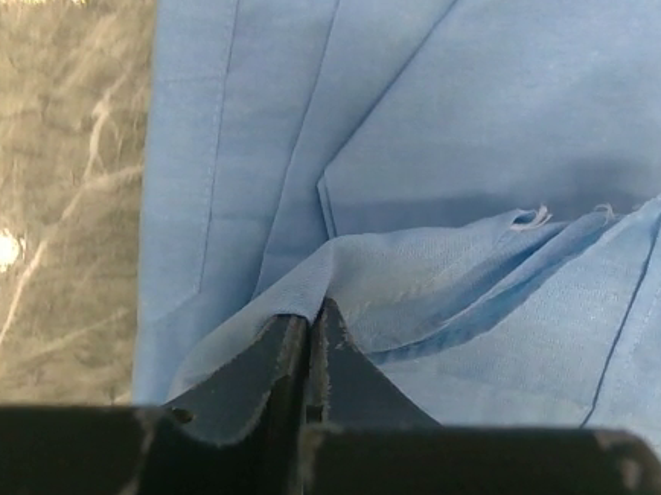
### Let me know the depth of the point at column 376, row 28.
A: 14.0in
B: 49.1in
C: 26.2in
D: 7.4in
D: 7.4in

### Let me know the depth of the point at column 475, row 338.
A: 7.3in
B: 11.1in
A: 7.3in

### Let me know the depth of the point at column 354, row 118.
A: 7.6in
B: 43.3in
C: 24.3in
D: 13.6in
A: 7.6in

### Let me know the depth of the point at column 325, row 293.
A: 3.3in
B: 6.4in
B: 6.4in

### Let me know the depth of the point at column 230, row 51.
A: 7.1in
B: 29.1in
C: 14.3in
D: 3.5in
A: 7.1in

### Let me know the depth of the point at column 517, row 114.
A: 3.1in
B: 8.1in
C: 5.0in
B: 8.1in

### what is distance of the point at column 384, row 252 to the camera
A: 6.6in
B: 10.1in
C: 4.3in
A: 6.6in

